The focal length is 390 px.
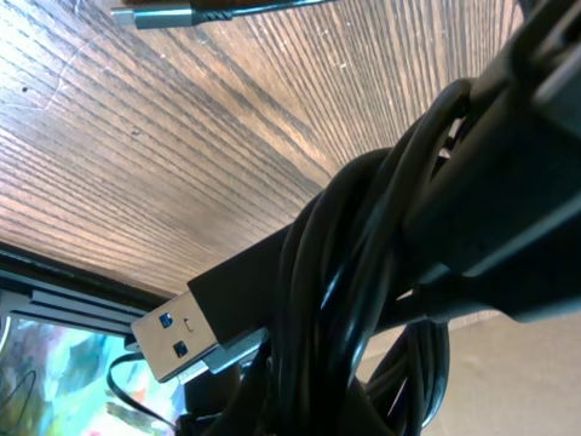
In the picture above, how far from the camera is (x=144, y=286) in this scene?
0.352 meters

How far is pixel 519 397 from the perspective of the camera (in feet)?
2.508

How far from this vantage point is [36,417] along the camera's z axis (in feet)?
4.066

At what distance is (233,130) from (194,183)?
1.96 inches

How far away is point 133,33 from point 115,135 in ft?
0.192

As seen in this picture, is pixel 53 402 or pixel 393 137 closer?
pixel 393 137

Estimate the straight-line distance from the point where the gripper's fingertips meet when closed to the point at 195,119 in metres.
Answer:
0.146

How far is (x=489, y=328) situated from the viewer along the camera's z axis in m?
0.843

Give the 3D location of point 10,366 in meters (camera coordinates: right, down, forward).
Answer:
(-0.959, 0.508, 1.376)

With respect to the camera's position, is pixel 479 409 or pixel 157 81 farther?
pixel 479 409

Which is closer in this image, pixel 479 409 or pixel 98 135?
pixel 98 135

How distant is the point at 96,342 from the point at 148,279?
3.758 feet

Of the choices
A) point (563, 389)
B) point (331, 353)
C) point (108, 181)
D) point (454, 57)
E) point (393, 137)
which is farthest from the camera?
point (563, 389)

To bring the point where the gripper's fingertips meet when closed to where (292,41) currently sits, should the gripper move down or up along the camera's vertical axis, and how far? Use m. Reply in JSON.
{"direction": "up", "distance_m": 0.113}

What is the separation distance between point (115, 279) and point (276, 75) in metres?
0.229

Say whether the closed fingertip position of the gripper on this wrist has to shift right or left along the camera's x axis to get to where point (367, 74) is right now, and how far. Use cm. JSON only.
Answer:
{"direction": "right", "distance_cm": 3.6}

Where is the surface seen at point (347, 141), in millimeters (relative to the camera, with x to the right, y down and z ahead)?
(36, -47, 242)

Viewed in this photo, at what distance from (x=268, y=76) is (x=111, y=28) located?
6.8cm

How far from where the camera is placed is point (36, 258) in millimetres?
274

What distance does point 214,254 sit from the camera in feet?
1.080

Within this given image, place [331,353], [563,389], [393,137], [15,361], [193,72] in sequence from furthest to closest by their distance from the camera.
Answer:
[15,361] → [563,389] → [393,137] → [193,72] → [331,353]

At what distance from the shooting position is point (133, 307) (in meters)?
0.341

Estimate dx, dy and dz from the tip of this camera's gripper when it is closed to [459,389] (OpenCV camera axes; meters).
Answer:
(0.357, 0.331, 0.722)

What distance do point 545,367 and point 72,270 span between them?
869mm

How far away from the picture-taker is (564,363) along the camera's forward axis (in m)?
0.758

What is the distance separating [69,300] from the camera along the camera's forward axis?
0.988 feet

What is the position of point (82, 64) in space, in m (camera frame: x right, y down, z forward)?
(-0.086, -0.064, 0.167)
